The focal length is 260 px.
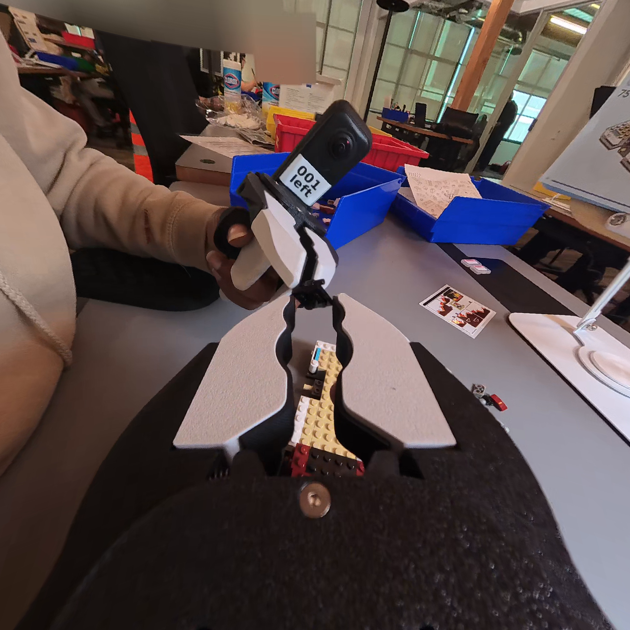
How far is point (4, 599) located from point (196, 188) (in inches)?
24.42

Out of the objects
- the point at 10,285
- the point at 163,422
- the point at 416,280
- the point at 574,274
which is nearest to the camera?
the point at 163,422

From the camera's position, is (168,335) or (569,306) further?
(569,306)

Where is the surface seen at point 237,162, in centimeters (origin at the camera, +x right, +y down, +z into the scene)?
(-12.9, -25.5, 44.2)

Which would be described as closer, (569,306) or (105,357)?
(105,357)

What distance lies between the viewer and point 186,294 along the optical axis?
0.947 feet

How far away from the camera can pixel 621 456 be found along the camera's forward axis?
245 millimetres

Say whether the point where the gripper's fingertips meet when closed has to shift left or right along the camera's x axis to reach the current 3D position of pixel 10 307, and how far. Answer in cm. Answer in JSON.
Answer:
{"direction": "left", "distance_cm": 20.0}

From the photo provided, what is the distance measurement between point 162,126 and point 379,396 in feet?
3.811

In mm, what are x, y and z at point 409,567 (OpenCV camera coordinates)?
(15, 40, 42)

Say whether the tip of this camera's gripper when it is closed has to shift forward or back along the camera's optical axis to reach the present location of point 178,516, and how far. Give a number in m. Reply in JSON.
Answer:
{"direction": "back", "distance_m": 0.097}

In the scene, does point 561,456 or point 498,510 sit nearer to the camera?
point 498,510

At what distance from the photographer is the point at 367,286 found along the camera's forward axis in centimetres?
39.5

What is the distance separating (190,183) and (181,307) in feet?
1.467

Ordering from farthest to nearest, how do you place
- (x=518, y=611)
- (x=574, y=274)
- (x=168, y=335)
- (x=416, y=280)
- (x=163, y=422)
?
(x=574, y=274) → (x=416, y=280) → (x=168, y=335) → (x=163, y=422) → (x=518, y=611)

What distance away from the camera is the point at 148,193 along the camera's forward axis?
0.294 metres

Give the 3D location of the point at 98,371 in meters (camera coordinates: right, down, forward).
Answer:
(-0.180, 0.047, 0.220)

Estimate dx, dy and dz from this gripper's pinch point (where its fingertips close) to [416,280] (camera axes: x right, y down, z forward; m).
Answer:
(0.168, -0.048, 0.290)

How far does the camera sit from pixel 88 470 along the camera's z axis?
168mm

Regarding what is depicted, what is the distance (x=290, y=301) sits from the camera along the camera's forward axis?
0.397 ft

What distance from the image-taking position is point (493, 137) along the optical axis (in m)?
4.720

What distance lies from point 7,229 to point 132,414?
152mm

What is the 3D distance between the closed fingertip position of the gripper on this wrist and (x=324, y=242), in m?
0.090

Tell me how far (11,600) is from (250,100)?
61.33 inches

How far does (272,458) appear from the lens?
18.9 centimetres

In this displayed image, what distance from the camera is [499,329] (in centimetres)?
36.7
